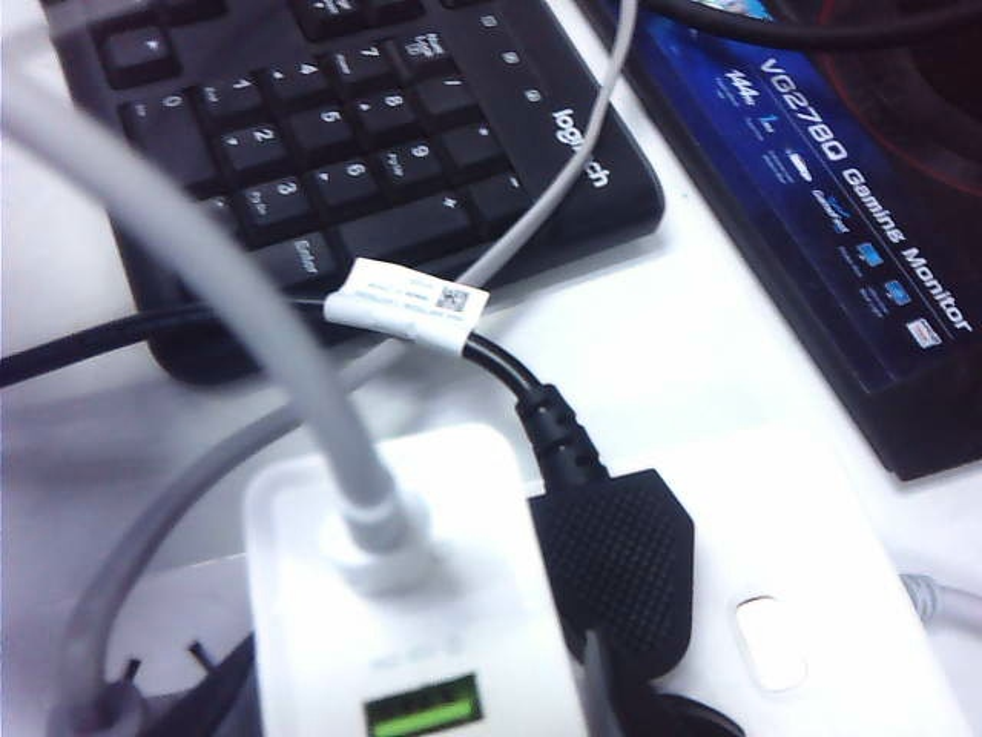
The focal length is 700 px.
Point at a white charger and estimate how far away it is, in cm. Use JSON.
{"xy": [454, 651], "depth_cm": 8.0}
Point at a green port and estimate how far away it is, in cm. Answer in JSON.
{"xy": [445, 705], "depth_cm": 7.8}
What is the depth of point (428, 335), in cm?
16.8
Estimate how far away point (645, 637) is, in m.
0.120
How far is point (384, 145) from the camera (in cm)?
19.7
